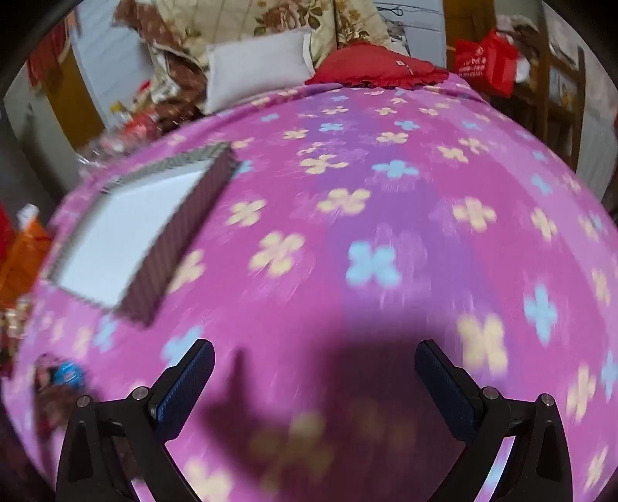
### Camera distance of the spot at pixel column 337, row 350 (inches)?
From the lens, the spot at pixel column 337, row 350 is about 5.1 inches away.

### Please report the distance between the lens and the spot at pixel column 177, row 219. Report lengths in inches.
Seen from the camera, the spot at pixel column 177, row 219 lies at a depth of 7.5 inches.

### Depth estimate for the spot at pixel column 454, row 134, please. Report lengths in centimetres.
The range from the camera to the spot at pixel column 454, row 134 is 24.9 centimetres.

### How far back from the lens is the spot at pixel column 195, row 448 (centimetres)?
The spot at pixel column 195, row 448 is at a depth of 10.5 centimetres.

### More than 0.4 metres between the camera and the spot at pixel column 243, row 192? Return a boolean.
false

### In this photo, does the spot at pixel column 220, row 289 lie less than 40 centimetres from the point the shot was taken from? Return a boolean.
true

